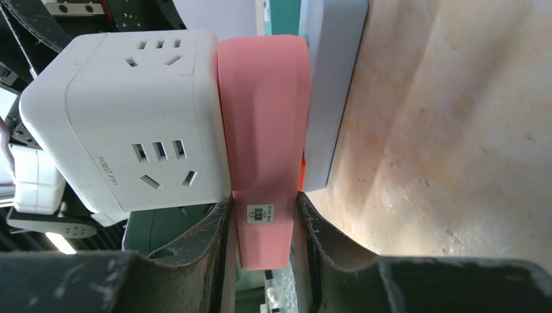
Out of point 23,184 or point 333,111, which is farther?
point 23,184

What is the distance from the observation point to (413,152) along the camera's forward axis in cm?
13.1

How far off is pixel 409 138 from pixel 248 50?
3.44 inches

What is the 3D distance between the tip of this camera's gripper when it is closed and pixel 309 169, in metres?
0.099

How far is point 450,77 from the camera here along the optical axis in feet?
0.338

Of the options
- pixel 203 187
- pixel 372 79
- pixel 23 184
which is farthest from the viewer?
pixel 23 184

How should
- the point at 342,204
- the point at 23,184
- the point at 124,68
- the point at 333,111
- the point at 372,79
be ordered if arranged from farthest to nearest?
the point at 23,184 → the point at 342,204 → the point at 333,111 → the point at 372,79 → the point at 124,68

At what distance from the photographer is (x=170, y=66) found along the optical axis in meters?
0.089

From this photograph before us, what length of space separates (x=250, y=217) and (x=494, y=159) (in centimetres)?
9.9

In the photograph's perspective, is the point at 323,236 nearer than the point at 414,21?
Yes

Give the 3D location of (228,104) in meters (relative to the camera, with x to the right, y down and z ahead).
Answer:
(-0.016, -0.018, 0.093)

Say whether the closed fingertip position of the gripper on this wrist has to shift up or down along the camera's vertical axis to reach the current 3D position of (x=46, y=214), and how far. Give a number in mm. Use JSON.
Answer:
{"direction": "down", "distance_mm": 70}

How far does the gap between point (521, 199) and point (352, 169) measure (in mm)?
121

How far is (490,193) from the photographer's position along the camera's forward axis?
0.093 meters

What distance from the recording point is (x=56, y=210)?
460 millimetres

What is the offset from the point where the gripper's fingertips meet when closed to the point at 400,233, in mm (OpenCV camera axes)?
(71, 20, 2)

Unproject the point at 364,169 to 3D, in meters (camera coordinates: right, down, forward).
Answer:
(0.058, 0.007, 0.184)

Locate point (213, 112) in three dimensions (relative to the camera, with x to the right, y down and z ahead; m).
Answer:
(-0.020, -0.014, 0.088)

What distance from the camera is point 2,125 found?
30.6 cm

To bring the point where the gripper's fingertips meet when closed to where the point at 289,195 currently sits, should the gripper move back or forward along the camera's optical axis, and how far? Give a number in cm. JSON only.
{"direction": "back", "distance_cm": 2.1}

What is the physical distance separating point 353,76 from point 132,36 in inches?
5.10

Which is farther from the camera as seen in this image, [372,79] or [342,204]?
[342,204]

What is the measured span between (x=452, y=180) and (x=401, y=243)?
0.182ft

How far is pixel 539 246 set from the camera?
0.080m

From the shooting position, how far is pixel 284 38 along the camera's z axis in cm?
9.2

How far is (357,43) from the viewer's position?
0.538 ft

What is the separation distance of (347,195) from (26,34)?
10.12 inches
